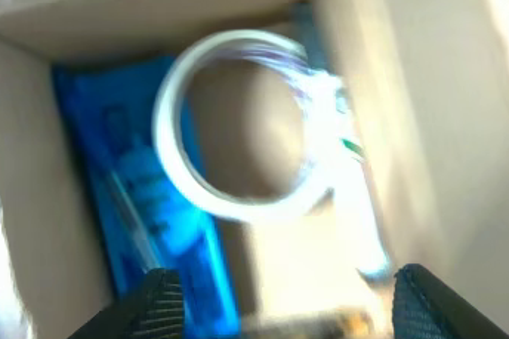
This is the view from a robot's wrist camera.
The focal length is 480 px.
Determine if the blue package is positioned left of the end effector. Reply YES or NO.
YES

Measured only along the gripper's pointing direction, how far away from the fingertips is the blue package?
15.6 cm

